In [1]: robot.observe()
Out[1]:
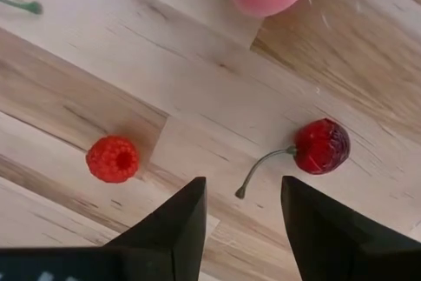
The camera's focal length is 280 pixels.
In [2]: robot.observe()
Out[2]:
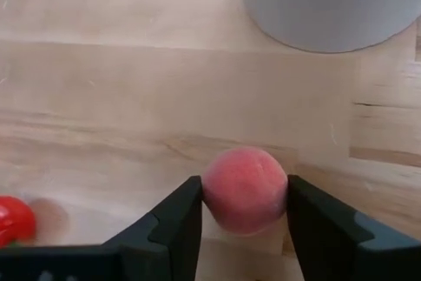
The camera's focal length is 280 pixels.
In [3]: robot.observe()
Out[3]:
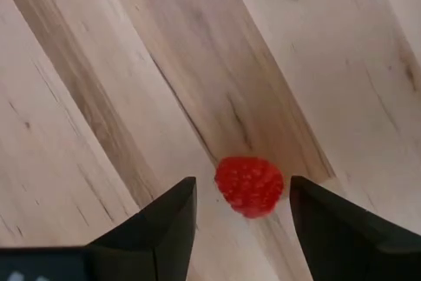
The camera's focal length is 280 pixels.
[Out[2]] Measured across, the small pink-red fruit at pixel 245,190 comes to 30 millimeters.
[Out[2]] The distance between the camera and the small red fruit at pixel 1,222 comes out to 127 millimeters.
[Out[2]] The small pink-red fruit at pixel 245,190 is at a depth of 94 millimeters.
